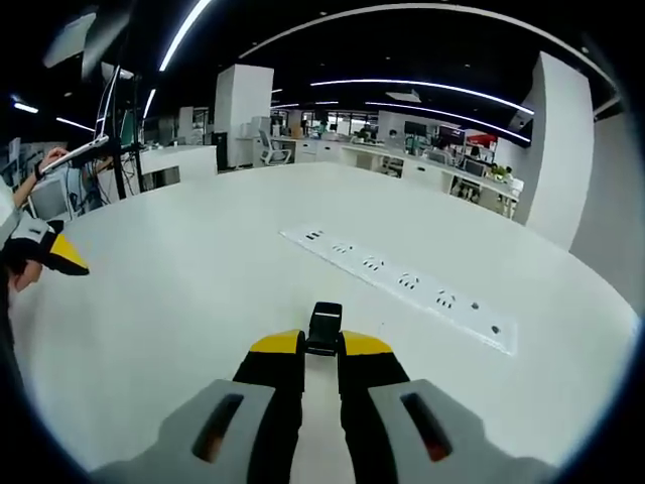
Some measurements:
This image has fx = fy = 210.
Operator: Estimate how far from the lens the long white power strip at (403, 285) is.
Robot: 0.186 m
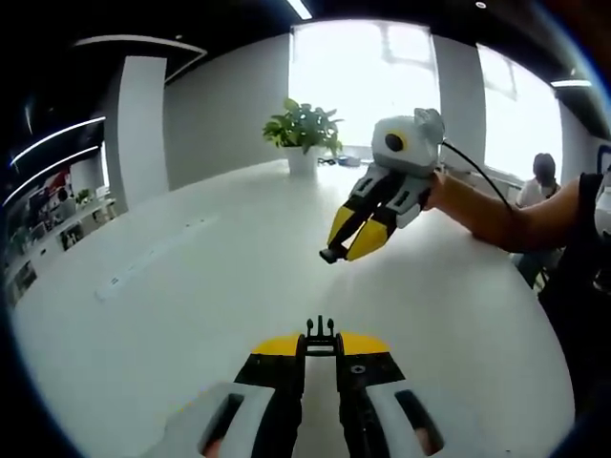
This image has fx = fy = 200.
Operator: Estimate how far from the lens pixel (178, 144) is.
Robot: 2.193 m
